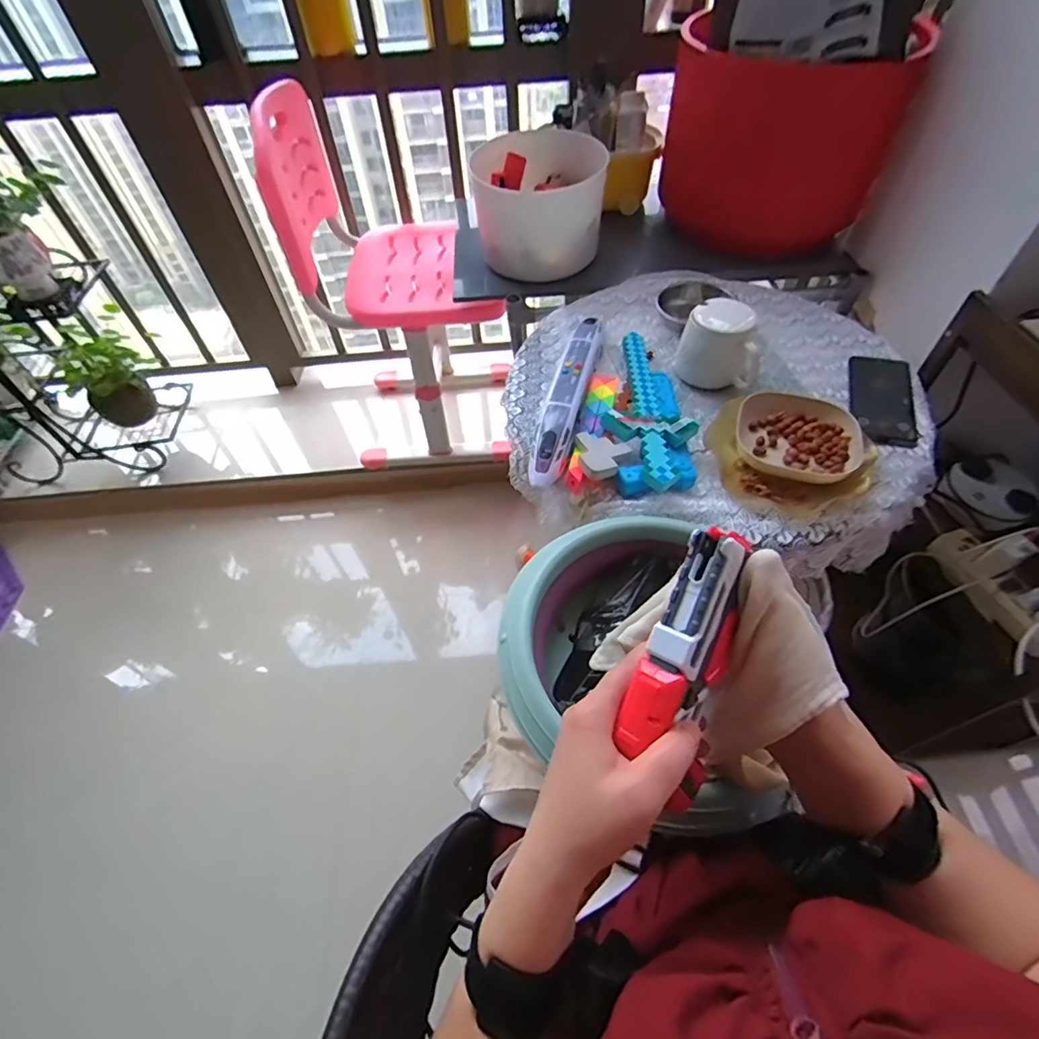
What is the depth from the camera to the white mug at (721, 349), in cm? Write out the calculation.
Edges: (716, 297), (716, 390)
Physical size parallel to the image plane ≈ 12.9 cm
Size in the image = 390 - 297 = 93 px
Focal length ≈ 530 px
Depth = focal length × physical size / size in the image = 530 × 12.9 / 93 = 73.5 cm
